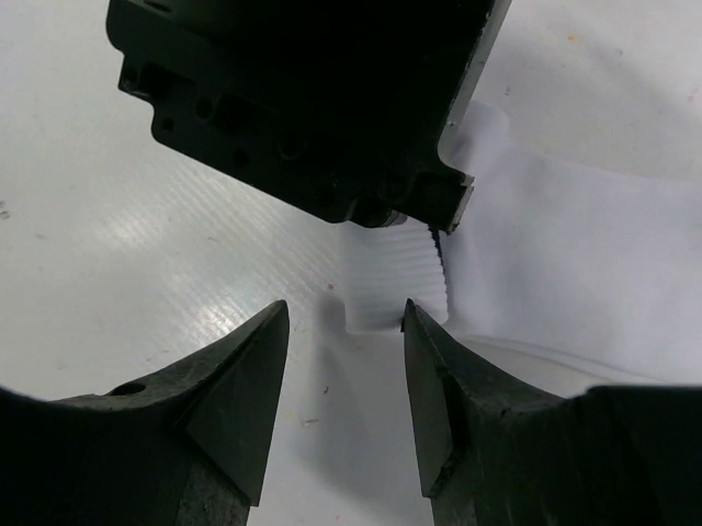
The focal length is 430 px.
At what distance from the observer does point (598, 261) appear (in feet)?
0.59

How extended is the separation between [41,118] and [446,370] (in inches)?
8.42

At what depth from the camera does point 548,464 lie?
0.142 ft

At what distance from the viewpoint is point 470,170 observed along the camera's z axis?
0.609 feet

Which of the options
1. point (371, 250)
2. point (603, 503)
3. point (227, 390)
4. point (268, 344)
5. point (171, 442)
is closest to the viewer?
point (603, 503)

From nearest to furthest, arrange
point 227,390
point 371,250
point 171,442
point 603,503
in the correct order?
1. point 603,503
2. point 171,442
3. point 227,390
4. point 371,250

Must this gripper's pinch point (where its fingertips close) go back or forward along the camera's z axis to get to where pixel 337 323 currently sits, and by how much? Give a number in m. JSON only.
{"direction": "forward", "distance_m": 0.033}

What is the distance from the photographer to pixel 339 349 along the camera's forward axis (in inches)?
7.12

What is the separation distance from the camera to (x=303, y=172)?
0.267 ft

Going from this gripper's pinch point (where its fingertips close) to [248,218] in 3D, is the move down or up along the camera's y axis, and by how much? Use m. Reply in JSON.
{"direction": "up", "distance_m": 0.037}

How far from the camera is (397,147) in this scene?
0.07m

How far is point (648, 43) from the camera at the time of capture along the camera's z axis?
0.19m

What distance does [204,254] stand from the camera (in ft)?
0.61

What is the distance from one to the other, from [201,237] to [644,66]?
0.689ft

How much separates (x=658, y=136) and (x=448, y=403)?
0.587 ft

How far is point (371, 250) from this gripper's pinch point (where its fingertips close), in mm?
27

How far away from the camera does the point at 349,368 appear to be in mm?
180

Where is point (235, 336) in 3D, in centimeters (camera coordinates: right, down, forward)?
(-3.2, 1.9, 11.0)

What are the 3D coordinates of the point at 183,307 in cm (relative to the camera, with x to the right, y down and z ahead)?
(-7.6, 2.0, 18.4)

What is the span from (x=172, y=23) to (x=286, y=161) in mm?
33

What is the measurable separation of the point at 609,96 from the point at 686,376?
12.3 centimetres

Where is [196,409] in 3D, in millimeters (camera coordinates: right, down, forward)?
(-26, 24, 69)

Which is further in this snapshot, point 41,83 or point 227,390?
point 41,83

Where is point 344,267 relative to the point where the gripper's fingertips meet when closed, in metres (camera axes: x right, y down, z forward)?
(0.000, -0.016, 0.015)

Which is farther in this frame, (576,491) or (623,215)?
(623,215)

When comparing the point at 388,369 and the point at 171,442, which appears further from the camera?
the point at 388,369

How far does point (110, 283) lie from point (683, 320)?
244mm
